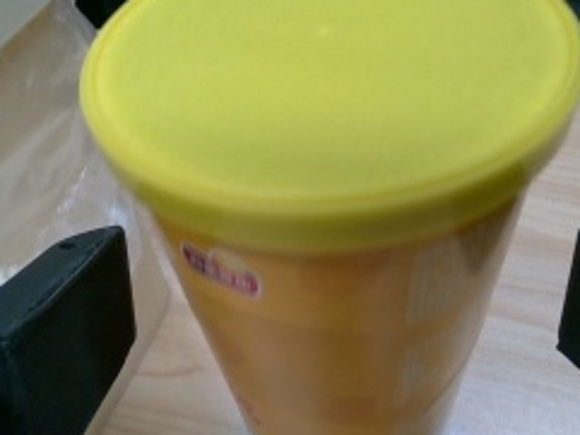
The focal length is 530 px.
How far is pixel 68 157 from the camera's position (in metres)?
0.140

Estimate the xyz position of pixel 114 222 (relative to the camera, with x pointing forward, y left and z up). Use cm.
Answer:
(14.8, 4.9, -0.2)

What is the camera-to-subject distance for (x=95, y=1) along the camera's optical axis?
1.352 m

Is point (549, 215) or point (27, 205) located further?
point (549, 215)

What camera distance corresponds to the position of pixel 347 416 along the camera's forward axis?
10.9 cm

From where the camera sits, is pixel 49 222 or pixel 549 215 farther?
pixel 549 215

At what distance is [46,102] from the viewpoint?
13.2 centimetres

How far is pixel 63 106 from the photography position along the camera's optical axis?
0.136 m

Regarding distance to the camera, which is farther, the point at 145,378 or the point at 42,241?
the point at 145,378

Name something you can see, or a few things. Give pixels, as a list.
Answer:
- upright yellow-lidded canister [338,248]

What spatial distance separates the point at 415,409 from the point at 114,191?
0.324 feet

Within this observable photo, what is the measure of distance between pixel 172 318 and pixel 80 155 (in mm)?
102

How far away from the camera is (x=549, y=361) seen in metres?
0.194

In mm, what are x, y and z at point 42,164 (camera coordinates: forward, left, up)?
(134, 62, 13)

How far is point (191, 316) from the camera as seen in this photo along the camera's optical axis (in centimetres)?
22.5

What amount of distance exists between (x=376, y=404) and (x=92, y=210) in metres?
0.092

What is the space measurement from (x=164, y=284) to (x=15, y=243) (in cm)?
9.6

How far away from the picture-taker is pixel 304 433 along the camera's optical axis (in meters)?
0.119
